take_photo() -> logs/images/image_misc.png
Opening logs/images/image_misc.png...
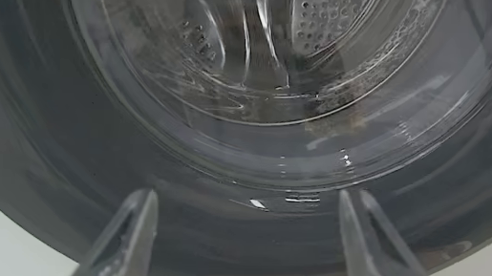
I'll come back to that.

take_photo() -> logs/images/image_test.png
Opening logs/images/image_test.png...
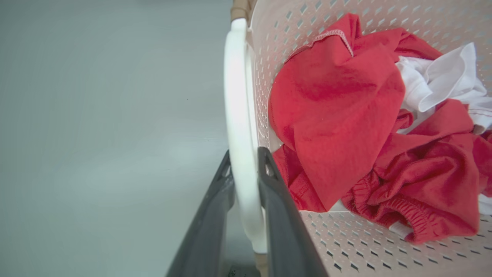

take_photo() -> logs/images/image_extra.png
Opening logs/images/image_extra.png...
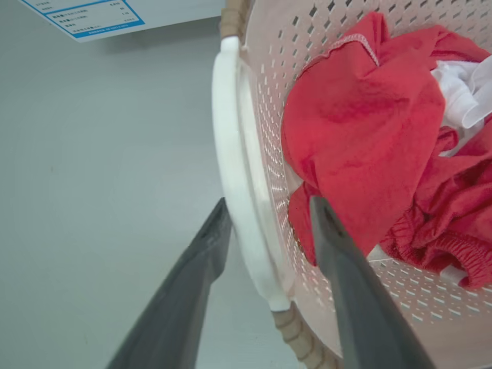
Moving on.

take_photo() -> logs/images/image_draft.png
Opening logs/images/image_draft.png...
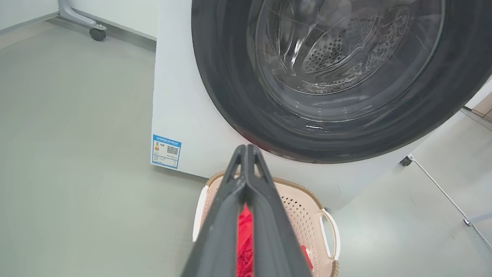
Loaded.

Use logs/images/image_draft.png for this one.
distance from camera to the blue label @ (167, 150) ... 55.5 centimetres
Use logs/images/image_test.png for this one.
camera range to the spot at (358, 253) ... 16.9 centimetres
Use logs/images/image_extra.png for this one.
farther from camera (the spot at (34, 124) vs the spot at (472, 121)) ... the spot at (34, 124)
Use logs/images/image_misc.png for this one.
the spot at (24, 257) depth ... 36.9 centimetres
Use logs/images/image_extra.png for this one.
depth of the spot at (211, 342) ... 24.6 centimetres
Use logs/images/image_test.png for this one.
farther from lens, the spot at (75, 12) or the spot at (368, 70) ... the spot at (75, 12)
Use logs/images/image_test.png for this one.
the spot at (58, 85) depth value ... 33.0 centimetres
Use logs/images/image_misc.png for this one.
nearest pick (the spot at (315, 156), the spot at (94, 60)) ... the spot at (94, 60)
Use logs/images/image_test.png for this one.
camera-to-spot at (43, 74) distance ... 32.7 centimetres
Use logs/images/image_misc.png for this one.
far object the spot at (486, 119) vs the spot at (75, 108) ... the spot at (486, 119)
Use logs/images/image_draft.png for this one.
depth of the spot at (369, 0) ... 32.8 centimetres
